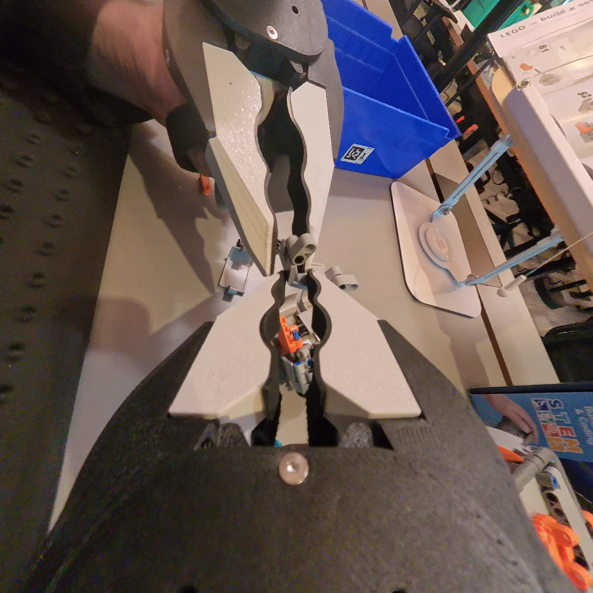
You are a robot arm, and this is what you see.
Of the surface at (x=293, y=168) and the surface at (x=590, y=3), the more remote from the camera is the surface at (x=590, y=3).
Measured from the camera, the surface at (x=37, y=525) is 123 mm away.
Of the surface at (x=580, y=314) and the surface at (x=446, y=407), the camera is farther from the surface at (x=580, y=314).
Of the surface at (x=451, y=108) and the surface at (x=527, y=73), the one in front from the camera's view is the surface at (x=527, y=73).
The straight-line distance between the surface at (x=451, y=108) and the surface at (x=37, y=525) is 3717 mm.
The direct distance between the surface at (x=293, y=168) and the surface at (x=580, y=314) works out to 4173 mm.
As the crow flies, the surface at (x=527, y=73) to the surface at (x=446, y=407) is 441 mm.
